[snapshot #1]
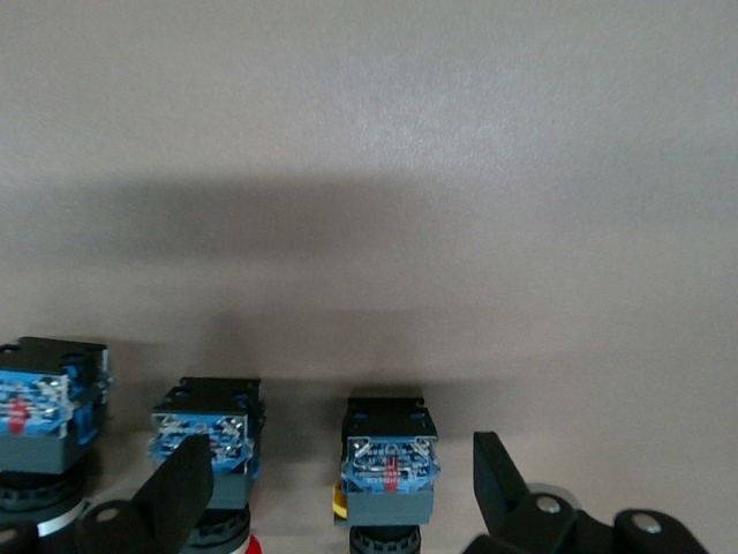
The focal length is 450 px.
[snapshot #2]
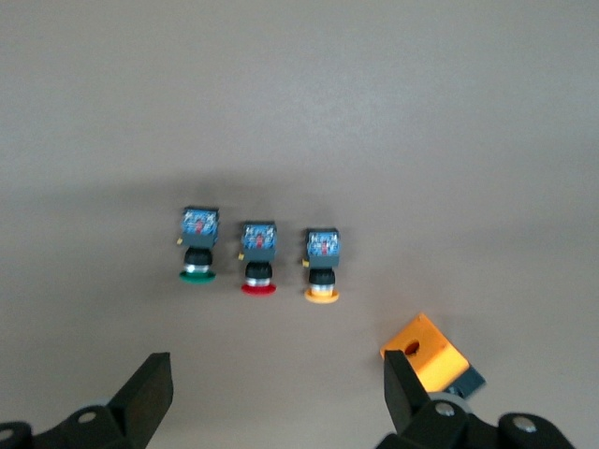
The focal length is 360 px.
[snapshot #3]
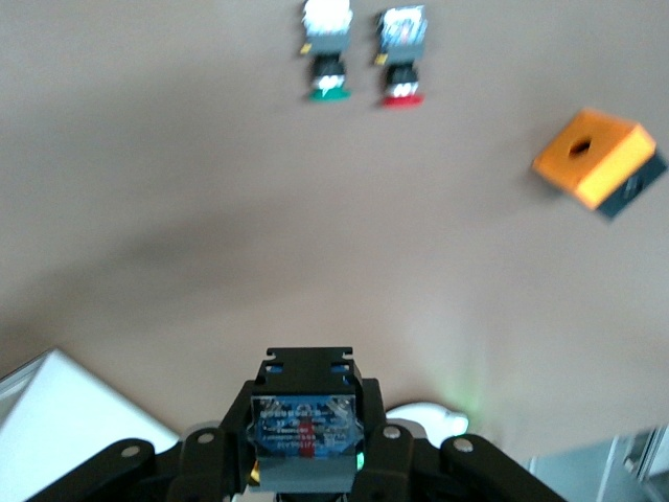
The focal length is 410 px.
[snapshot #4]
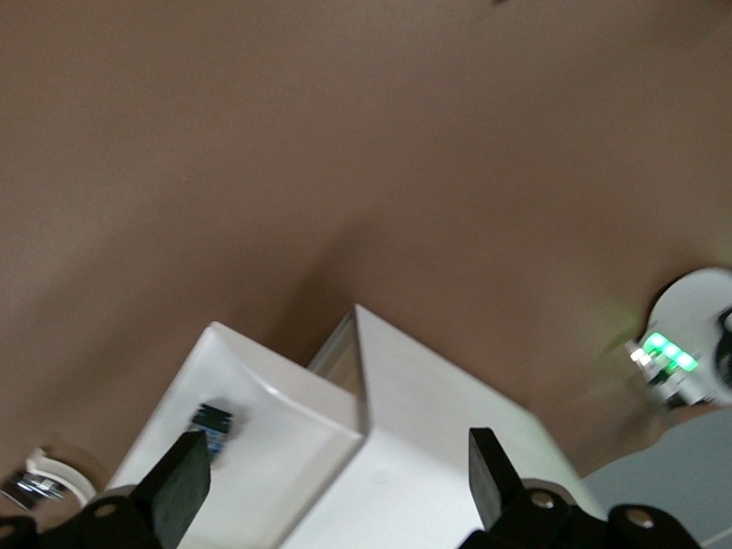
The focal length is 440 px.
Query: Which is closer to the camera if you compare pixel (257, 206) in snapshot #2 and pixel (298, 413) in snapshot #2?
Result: Pixel (257, 206) in snapshot #2
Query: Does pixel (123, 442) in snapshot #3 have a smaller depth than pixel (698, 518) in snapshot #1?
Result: Yes
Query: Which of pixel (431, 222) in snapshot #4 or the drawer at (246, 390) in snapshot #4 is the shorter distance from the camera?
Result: The drawer at (246, 390) in snapshot #4
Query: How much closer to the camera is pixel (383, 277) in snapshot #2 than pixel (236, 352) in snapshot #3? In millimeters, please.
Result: 94 mm
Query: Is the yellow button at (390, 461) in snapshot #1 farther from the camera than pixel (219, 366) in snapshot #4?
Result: No
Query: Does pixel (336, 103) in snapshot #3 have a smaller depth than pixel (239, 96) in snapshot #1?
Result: No
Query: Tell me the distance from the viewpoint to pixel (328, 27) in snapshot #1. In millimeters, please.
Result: 152 mm
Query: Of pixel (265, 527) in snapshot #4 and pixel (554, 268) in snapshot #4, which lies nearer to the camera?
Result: Pixel (265, 527) in snapshot #4
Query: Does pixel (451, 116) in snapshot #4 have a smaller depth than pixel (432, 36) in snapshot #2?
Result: No
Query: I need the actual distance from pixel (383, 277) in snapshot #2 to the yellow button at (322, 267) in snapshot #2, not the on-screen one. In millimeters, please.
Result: 84 mm
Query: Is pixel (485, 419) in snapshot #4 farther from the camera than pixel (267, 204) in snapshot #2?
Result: Yes
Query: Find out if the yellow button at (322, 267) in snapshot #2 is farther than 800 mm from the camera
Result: No
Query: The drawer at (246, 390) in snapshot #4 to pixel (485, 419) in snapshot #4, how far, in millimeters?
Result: 305 mm
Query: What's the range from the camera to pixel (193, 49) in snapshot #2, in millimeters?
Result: 353 mm
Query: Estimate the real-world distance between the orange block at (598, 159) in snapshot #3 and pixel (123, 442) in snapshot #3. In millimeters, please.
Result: 422 mm
